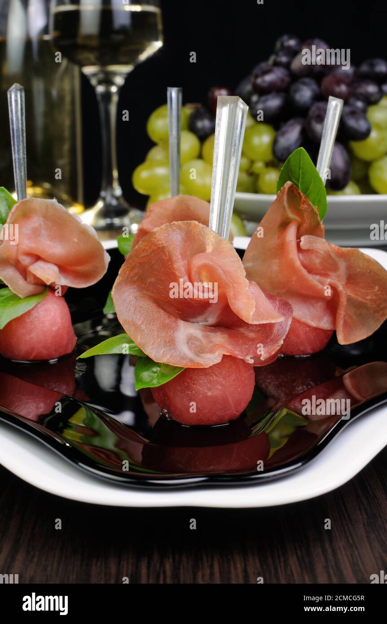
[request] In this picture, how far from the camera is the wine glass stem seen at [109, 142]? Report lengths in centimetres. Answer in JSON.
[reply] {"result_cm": 66.4}
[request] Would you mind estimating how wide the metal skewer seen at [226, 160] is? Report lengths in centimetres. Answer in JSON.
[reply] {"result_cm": 0.8}
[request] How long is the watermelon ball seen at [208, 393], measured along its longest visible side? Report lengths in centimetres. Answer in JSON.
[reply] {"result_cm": 3.0}
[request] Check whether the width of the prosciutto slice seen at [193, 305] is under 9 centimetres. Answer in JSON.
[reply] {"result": true}
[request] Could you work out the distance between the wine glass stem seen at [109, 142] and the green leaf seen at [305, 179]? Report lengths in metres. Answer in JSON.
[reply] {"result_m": 0.312}
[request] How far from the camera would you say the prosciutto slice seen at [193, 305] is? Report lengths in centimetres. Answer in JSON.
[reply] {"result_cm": 32.3}
